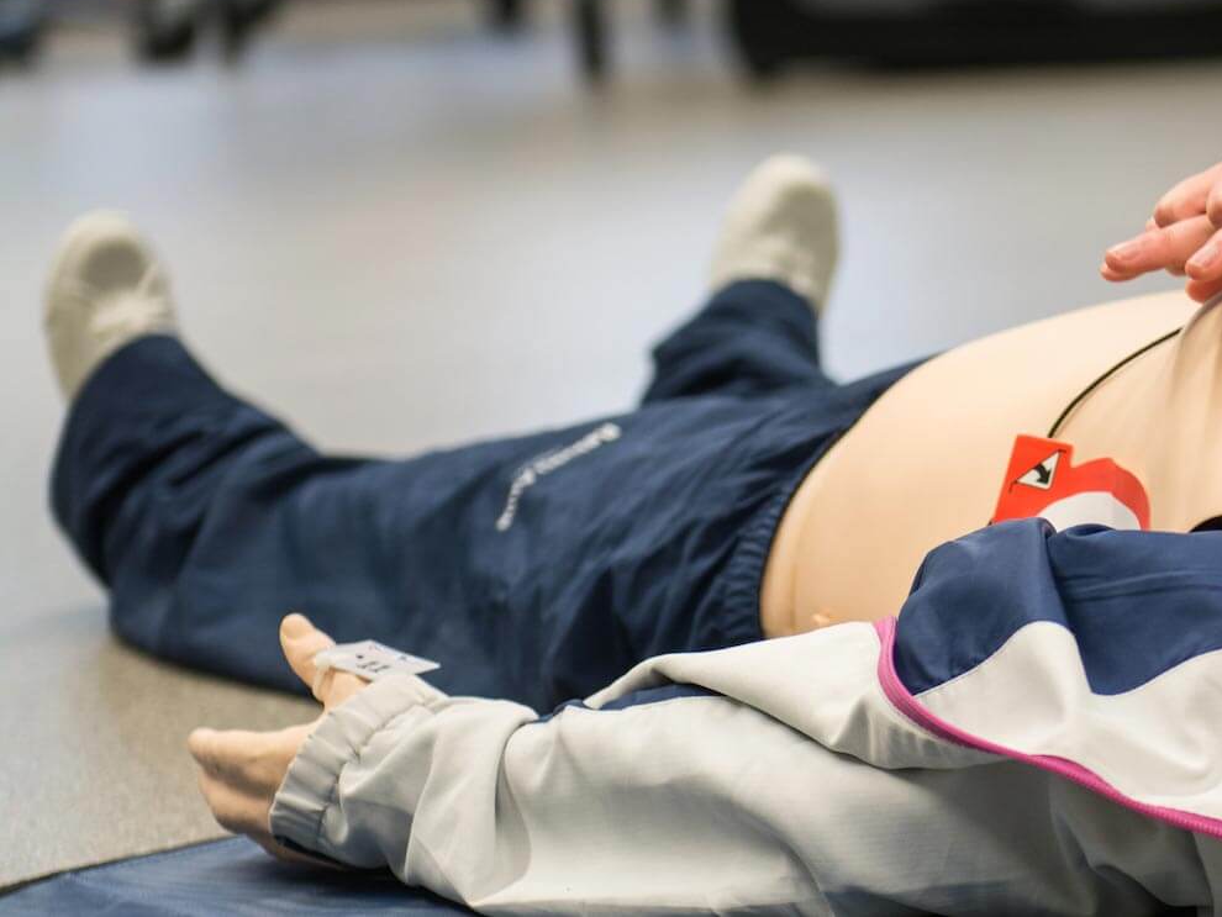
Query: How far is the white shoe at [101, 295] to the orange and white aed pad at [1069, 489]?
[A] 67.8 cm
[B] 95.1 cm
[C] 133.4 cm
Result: [B] 95.1 cm
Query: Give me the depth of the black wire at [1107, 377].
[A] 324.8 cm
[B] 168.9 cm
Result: [B] 168.9 cm
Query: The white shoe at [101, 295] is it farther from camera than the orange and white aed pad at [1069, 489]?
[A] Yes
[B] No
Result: [A] Yes
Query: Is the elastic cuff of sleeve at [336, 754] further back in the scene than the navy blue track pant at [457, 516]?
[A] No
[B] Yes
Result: [A] No
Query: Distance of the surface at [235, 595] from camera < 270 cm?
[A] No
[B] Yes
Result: [B] Yes
